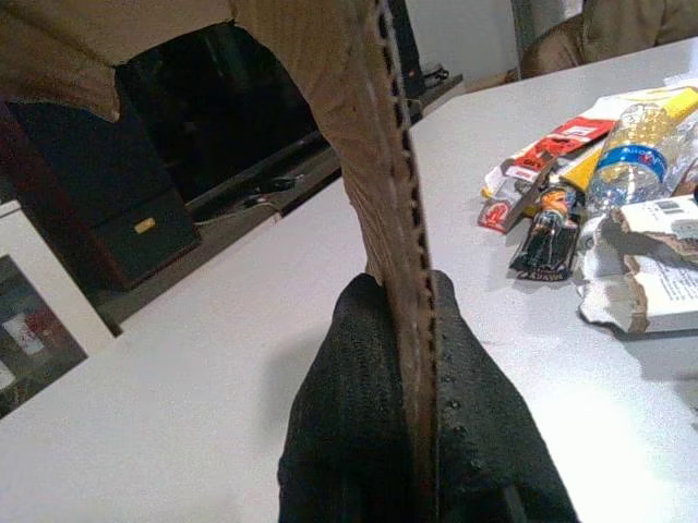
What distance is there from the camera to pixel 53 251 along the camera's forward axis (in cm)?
88.7

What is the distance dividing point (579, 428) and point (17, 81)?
0.872 ft

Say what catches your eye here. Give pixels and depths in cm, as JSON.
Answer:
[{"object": "dark wrapper", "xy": [551, 234], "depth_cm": 34.5}, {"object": "small plastic bottle", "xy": [639, 153], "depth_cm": 34.8}]

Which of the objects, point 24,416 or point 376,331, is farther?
point 24,416

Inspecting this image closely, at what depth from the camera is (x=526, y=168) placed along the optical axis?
438 millimetres

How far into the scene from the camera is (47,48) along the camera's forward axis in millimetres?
120

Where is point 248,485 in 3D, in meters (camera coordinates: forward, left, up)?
(0.273, 0.062, -0.138)

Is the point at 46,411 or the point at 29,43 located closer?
the point at 29,43

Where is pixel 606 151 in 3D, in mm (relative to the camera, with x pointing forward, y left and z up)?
(370, -211, 88)

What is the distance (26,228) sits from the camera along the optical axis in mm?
828

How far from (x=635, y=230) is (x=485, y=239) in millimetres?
168

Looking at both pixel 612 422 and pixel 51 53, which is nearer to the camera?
pixel 51 53

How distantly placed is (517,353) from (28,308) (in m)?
0.919

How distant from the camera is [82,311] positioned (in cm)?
89.4

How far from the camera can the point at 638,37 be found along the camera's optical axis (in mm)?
1110

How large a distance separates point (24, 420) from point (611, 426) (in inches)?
20.84

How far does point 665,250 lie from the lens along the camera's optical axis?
0.262 meters

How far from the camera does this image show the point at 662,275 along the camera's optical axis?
0.255 metres
